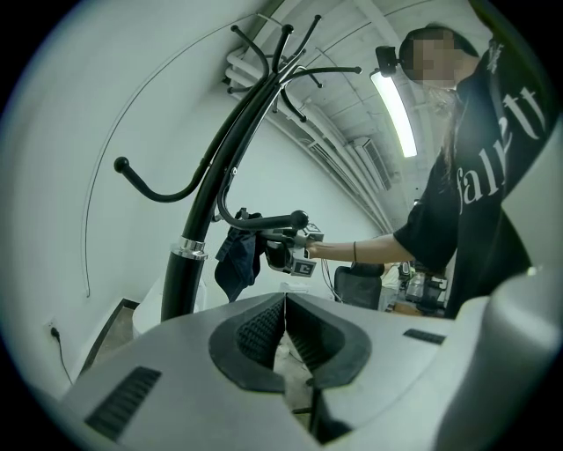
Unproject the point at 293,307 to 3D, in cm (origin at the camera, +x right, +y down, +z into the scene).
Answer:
(0.8, 6.3, 9.2)

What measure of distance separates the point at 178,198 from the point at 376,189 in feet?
10.112

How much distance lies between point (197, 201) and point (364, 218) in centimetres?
371.0

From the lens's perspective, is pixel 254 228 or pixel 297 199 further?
pixel 297 199

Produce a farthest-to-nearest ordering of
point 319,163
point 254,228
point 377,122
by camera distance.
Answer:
1. point 319,163
2. point 377,122
3. point 254,228

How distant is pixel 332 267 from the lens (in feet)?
7.346

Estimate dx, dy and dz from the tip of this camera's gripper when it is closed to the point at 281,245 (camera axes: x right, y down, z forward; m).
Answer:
(-0.011, 0.001, 0.251)

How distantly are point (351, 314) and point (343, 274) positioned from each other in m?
0.744

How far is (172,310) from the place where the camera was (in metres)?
0.135

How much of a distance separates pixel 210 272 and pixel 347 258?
131.8 centimetres

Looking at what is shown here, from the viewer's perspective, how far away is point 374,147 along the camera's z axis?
156.2cm

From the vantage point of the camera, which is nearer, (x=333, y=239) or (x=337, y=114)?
(x=337, y=114)

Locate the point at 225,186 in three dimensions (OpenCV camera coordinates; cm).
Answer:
(-7.9, -5.4, 17.1)

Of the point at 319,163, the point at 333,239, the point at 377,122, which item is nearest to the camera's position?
the point at 377,122

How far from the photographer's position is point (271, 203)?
5.172 feet

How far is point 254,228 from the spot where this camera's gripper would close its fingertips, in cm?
7.7

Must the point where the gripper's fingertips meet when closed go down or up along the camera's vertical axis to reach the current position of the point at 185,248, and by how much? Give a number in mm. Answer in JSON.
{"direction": "up", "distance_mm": 22}

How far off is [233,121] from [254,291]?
1658mm

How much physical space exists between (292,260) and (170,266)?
25.0cm

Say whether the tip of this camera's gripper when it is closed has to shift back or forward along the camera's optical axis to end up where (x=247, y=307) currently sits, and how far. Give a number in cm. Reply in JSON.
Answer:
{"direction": "back", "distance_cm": 3.3}

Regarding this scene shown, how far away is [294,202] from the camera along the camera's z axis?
5.830 feet

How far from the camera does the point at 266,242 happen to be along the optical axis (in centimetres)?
37.3

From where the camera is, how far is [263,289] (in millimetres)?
1563

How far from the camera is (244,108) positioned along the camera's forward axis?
0.611 feet

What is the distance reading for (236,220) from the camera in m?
0.156

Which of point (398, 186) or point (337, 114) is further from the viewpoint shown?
point (398, 186)

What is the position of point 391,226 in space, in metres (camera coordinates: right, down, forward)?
(3.500, 0.045, 3.574)
